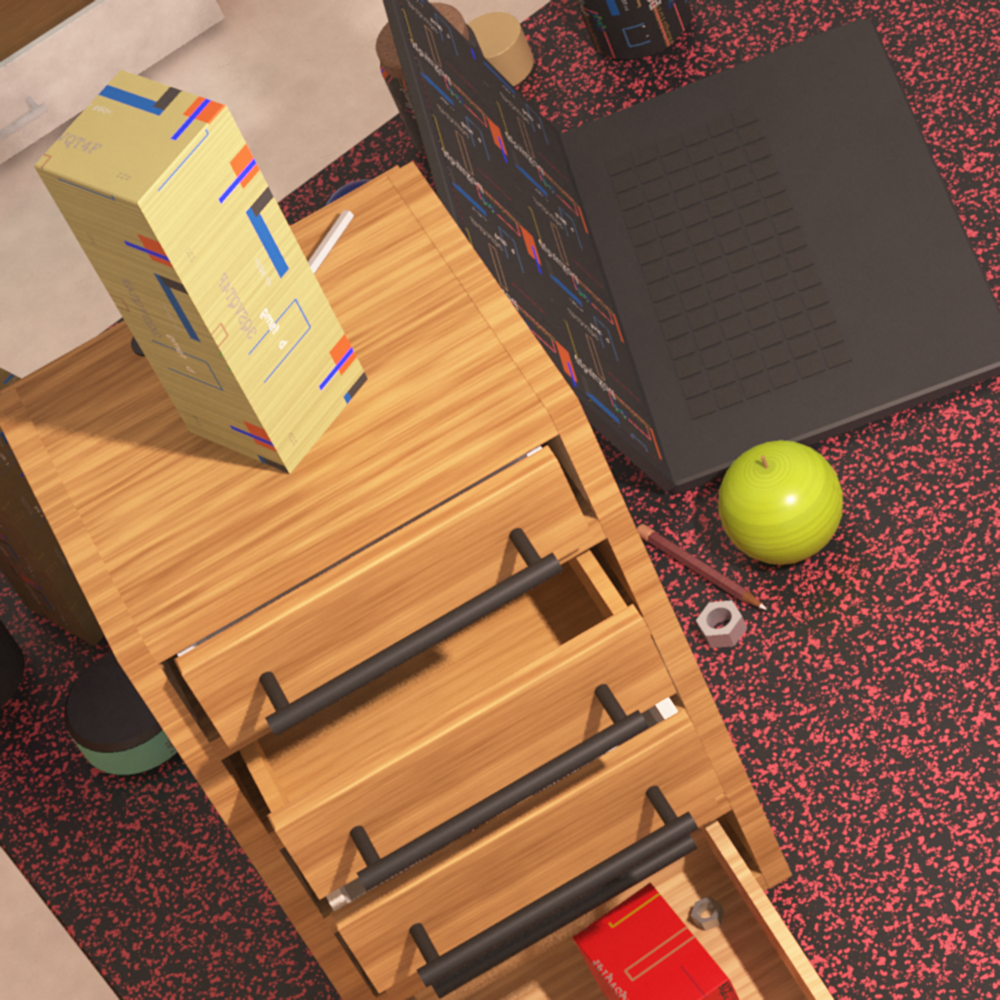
Under 1 meter from the camera, the nut at pixel (704,907)?
1: Yes 2: No
2
depth from camera for the pencil at pixel (697,565)
1: 2.16 meters 2: 5.80 meters 3: 3.54 meters 4: 1.32 meters
1
Give the depth of the box at pixel (203,268) relative to the camera.
1: 0.56 meters 2: 0.79 meters 3: 1.61 meters 4: 1.13 meters
3
What depth does the camera see pixel (179,697) at?
1: 6.04 meters 2: 1.70 meters 3: 3.20 meters
2
I'd like the distance from the camera to pixel (662,482).
1: 1.11 meters 2: 2.20 meters
2
Determine whether pixel (314,977) is positioned at a distance of less than 1 meter from the camera.
1: No 2: Yes
1
Need depth of pixel (736,505) from the camera.
1: 4.27 meters 2: 2.11 meters
2
Report the depth value at pixel (853,127).
1: 5.15 meters 2: 2.36 meters
2
